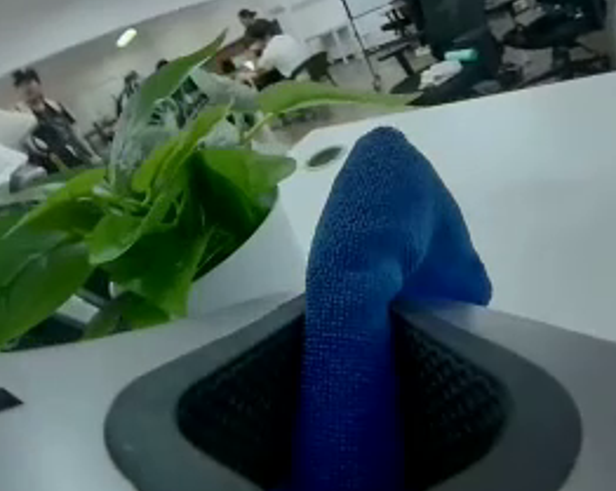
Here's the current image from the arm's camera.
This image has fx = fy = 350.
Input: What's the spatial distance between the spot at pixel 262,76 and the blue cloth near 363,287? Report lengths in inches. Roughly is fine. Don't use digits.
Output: One hundred fifty-six inches
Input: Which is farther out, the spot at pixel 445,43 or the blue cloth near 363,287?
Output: The spot at pixel 445,43
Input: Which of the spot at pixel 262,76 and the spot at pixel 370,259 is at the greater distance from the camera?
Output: The spot at pixel 262,76
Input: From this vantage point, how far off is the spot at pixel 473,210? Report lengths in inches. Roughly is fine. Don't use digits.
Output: Ten inches
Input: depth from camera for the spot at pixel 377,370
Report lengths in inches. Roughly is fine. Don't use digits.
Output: Four inches
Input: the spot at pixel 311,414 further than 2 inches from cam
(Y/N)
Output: Y
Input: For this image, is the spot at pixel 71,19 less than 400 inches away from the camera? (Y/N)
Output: Y
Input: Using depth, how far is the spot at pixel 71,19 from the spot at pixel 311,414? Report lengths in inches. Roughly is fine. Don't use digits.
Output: Two hundred thirty-three inches
